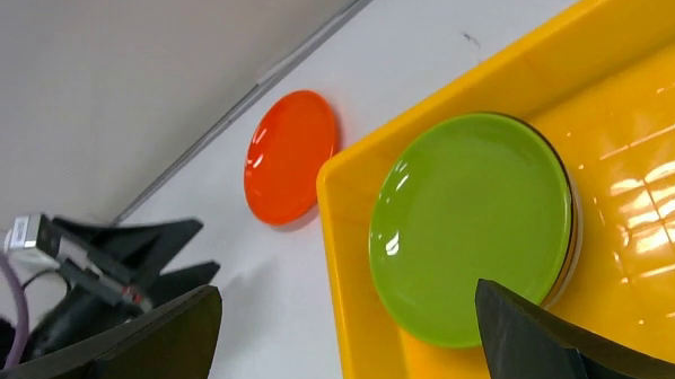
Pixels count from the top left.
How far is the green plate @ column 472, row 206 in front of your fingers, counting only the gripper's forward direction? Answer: Moving straight along its axis, the tool tip reaches the level of the green plate @ column 472, row 206 after 12 cm.
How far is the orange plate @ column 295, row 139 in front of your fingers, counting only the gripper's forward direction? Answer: Moving straight along its axis, the tool tip reaches the level of the orange plate @ column 295, row 139 after 31 cm.
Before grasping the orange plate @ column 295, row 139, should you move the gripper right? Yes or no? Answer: No
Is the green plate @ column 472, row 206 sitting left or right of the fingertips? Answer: Horizontally, the green plate @ column 472, row 206 is offset from the gripper to the right.
